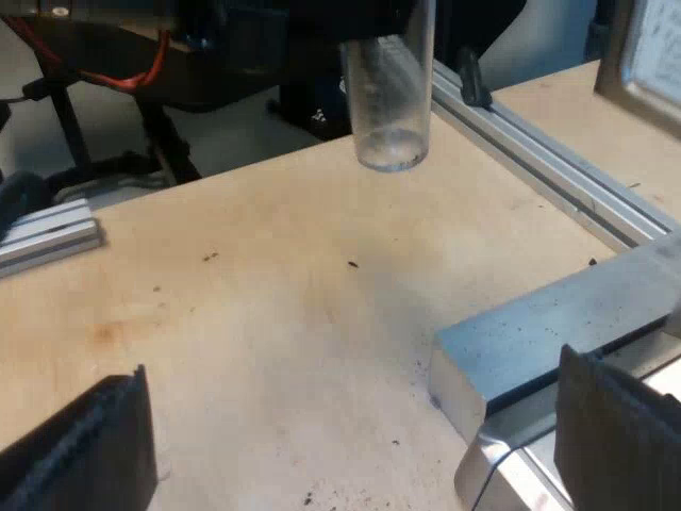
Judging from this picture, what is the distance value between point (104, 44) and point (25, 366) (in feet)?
2.260

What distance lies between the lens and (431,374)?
1.220ft

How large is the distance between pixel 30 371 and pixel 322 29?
0.952 feet

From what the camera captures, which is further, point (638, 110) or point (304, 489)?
point (304, 489)

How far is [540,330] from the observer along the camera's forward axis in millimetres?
352

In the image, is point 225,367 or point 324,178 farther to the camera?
point 324,178

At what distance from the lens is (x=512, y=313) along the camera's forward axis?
362 millimetres

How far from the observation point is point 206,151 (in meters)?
1.906

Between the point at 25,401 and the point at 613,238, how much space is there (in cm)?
40.2

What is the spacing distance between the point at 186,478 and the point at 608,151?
43.1 cm

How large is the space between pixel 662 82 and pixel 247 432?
0.930 ft

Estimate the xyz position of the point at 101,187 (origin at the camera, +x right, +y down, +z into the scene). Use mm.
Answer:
(-729, -233, 1920)

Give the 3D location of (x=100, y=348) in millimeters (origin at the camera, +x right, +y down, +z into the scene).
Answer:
(-161, 53, 423)

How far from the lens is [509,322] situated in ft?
1.172

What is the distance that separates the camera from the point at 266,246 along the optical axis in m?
0.492

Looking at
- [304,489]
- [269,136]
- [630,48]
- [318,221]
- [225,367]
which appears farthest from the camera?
[269,136]

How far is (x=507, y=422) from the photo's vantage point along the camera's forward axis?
1.013 feet

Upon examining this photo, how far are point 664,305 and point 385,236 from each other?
0.201 m

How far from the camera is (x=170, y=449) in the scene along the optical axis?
36.5 centimetres

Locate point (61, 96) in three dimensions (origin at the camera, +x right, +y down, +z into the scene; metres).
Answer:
(-0.764, -0.452, 1.736)

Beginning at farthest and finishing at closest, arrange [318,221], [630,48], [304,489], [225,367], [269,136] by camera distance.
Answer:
[269,136]
[318,221]
[225,367]
[304,489]
[630,48]

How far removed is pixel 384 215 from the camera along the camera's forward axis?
1.680ft

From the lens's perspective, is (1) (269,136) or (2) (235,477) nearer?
(2) (235,477)
